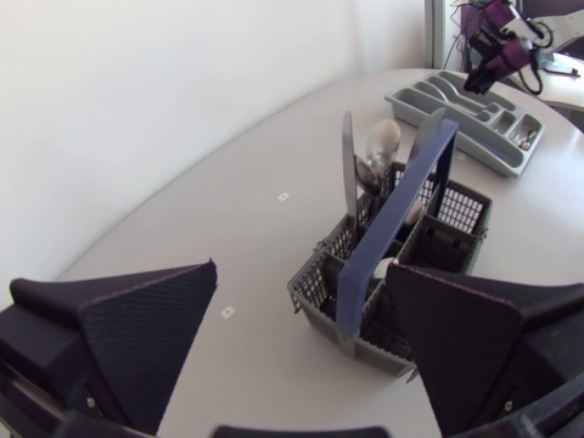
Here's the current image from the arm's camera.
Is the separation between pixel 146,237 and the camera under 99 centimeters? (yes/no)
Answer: yes
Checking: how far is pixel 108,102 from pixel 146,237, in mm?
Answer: 296 millimeters
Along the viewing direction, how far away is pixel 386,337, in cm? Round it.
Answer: 31 centimeters
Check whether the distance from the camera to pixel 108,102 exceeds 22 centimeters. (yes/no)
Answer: yes
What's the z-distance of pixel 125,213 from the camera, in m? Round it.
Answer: 0.59 meters
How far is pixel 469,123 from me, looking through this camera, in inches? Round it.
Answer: 19 inches
